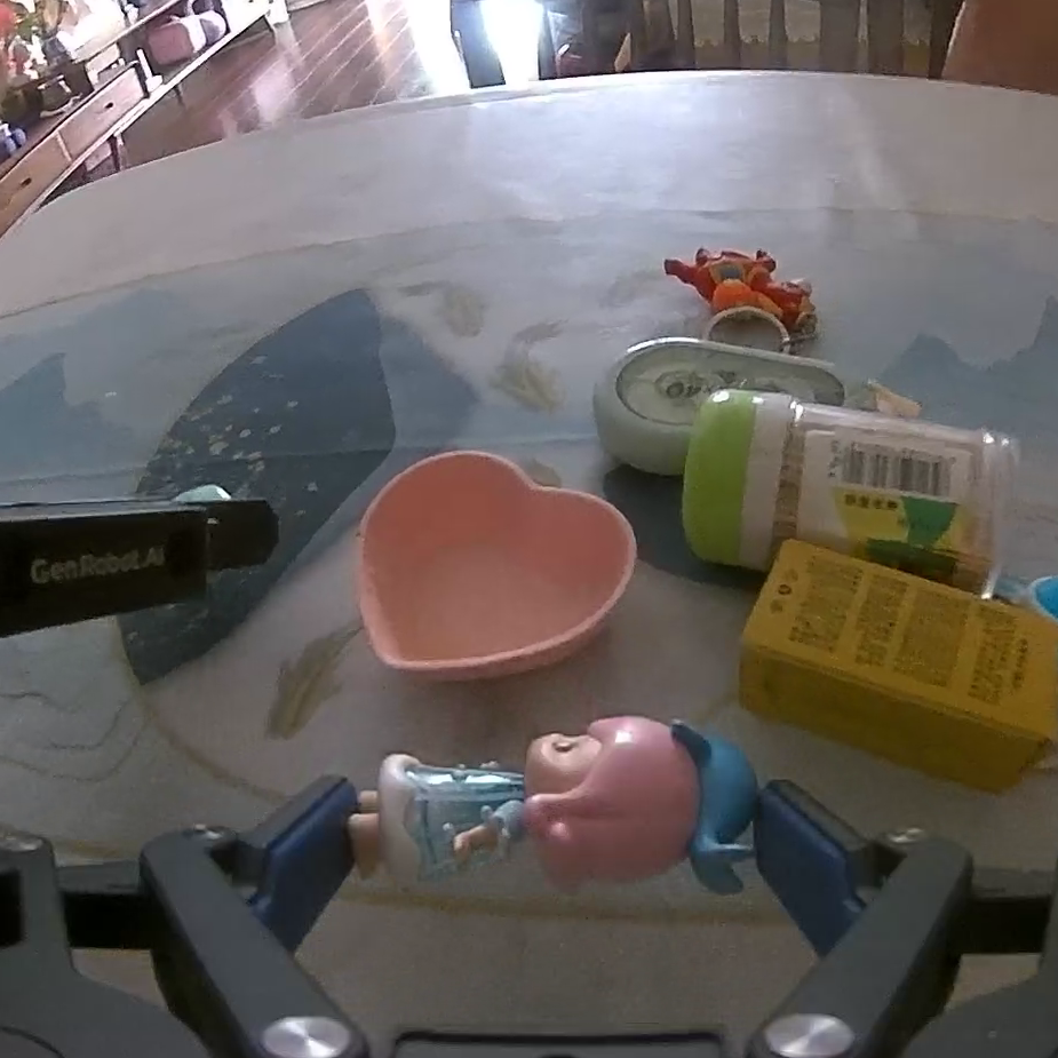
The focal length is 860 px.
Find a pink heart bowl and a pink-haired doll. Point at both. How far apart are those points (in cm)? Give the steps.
Pink heart bowl: pixel (494, 569), depth ≈ 21.4 cm
Pink-haired doll: pixel (569, 817), depth ≈ 12.3 cm
Gap in the image plane ≈ 4.3 cm
Depth gap = 21.4 − 12.3 = 9.1 cm
Distance = √(gap in the image plane² + depth gap²) = √(4.3² + 9.1²) = 10.1 cm
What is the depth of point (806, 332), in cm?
27.4
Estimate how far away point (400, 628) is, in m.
0.207
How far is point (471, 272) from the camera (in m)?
0.325
